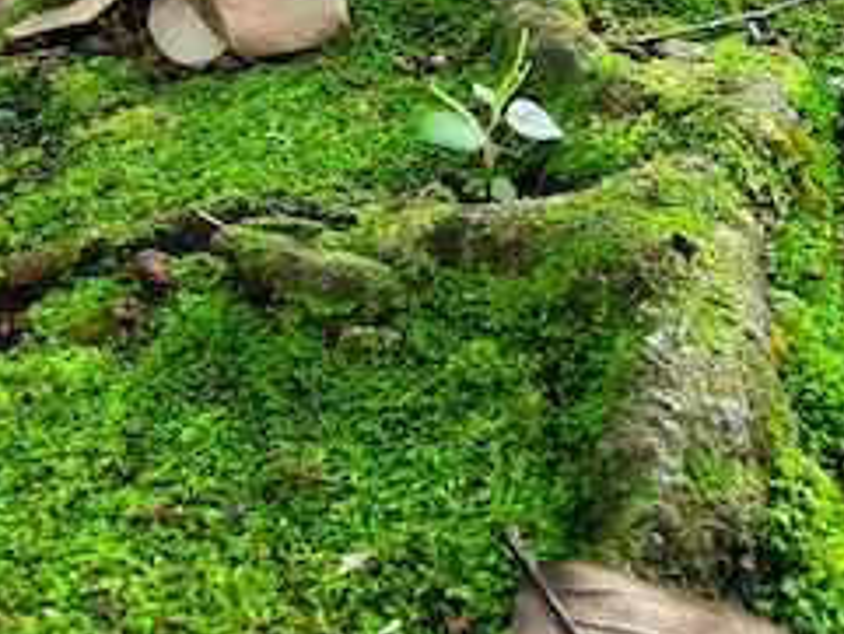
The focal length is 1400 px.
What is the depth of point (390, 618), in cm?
39.2
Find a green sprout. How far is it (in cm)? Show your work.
Pixel: (492, 124)
Edge pixels: (450, 148), (530, 68)
Size in pixels = √((530 − 450)² + (148 − 68)²) = 113 px
True size ≈ 4.4 cm
Depth = focal length × true size ÷ size in pixels = 1400 × 4.4 ÷ 113 = 54.5 cm
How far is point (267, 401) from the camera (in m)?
0.464
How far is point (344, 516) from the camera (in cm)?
42.1
